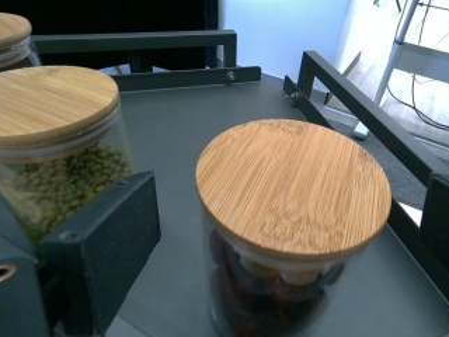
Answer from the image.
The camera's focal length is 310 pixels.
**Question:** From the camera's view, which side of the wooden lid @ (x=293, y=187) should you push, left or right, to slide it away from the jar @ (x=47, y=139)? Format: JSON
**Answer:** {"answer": "left"}

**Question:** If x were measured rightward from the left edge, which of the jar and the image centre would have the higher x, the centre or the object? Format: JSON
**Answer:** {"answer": "the centre"}

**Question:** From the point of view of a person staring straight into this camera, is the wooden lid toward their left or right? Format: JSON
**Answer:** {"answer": "left"}

